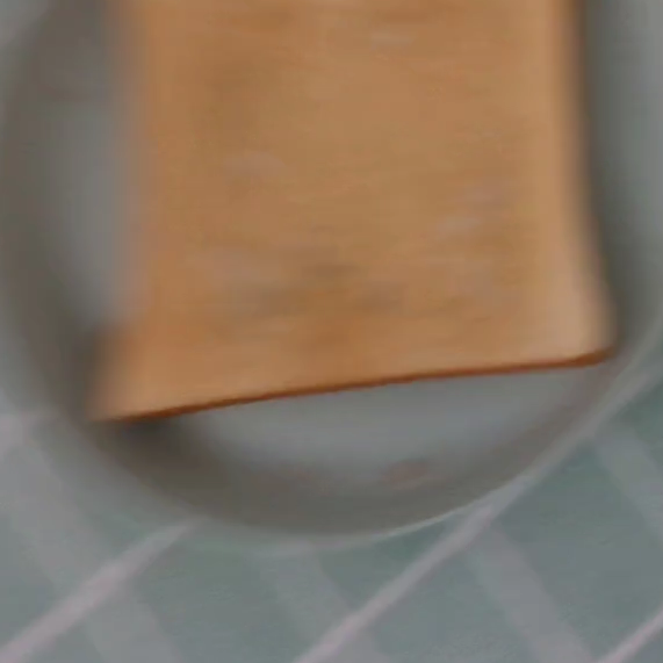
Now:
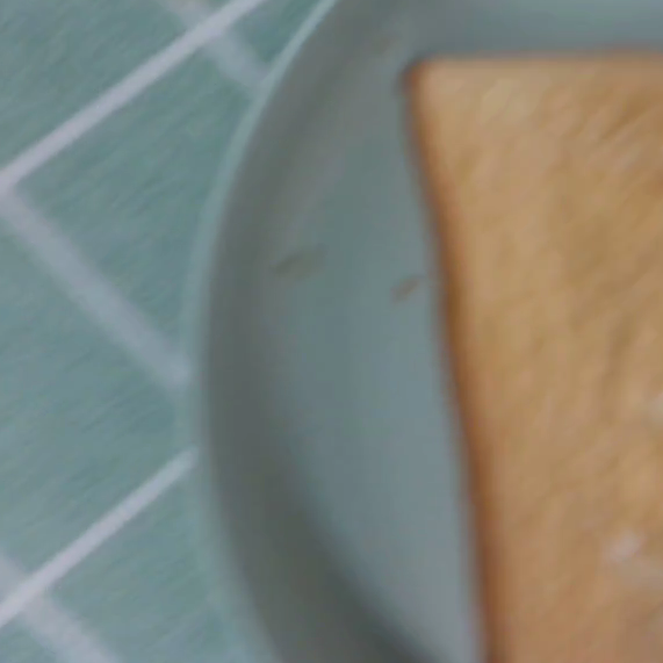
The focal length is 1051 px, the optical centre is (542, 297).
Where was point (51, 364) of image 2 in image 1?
out of view
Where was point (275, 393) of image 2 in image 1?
[103, 205]
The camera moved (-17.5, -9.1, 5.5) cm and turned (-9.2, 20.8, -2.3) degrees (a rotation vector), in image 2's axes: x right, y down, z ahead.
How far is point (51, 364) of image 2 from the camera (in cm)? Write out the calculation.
Same point in image 1: out of view, so can't triangulate
Estimated depth ≈ 16.7 cm
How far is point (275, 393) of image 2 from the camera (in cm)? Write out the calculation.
Same point in image 1: (103, 205)
Lens distortion: small
Corrected for the turn = (103, 205) rotated by (9.2, -20.8, 2.3) degrees = (-474, -54)
Disparity in x = -474 − 275 = -749 px
Pixels from centre = -474 − 542 = -1016 px
Depth = (focal length × move right − pixels from centre × move ahead) ÷ disparity = (1051 × (-17.5) − (-1016) × 5.5) ÷ (-749) = (-18392.5 − (-5588)) ÷ (-749) = -12804.5 ÷ (-749) = 17.1 cm
